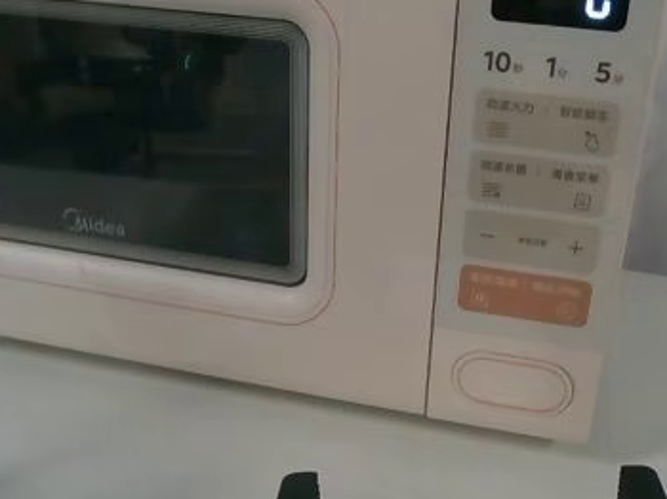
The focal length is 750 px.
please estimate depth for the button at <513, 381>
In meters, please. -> 0.358 m
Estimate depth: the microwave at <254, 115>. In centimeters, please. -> 34.3 cm
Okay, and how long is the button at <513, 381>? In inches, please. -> 2.2 in
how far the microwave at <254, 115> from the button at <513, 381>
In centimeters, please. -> 17.3 cm
